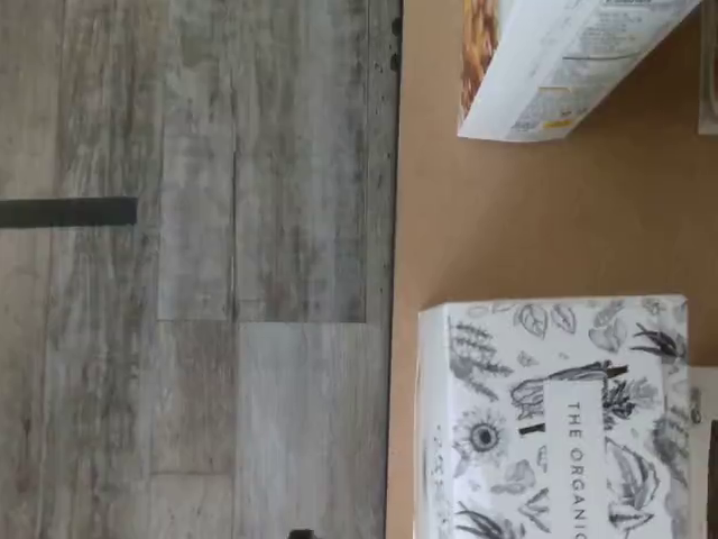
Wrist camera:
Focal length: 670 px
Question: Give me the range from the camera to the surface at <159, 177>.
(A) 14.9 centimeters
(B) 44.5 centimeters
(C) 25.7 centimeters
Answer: (B) 44.5 centimeters

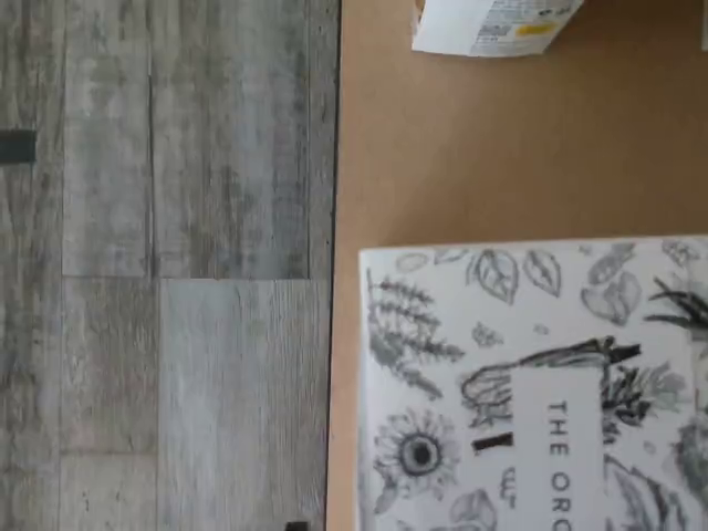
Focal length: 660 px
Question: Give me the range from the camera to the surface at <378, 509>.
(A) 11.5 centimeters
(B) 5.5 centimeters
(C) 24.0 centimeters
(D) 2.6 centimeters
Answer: (A) 11.5 centimeters

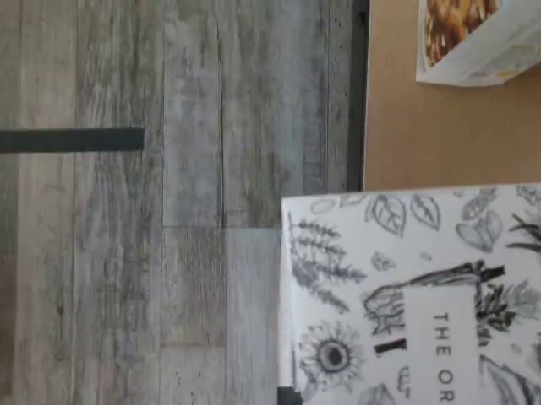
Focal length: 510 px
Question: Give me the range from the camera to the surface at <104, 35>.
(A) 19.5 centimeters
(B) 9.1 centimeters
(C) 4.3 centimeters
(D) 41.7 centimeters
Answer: (D) 41.7 centimeters

